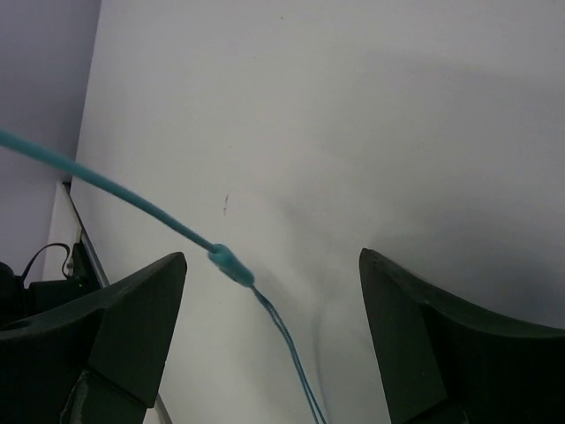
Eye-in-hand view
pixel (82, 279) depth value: 44 cm
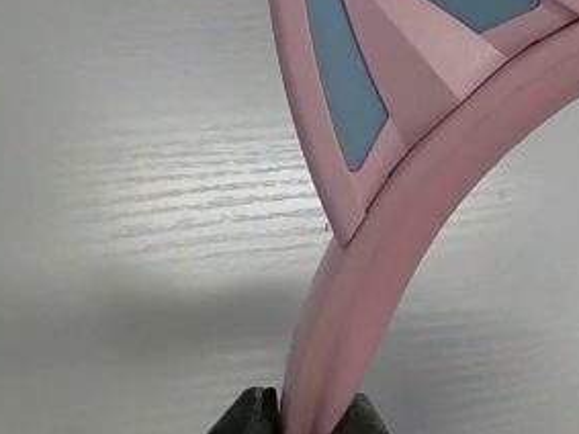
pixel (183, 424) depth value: 26 cm
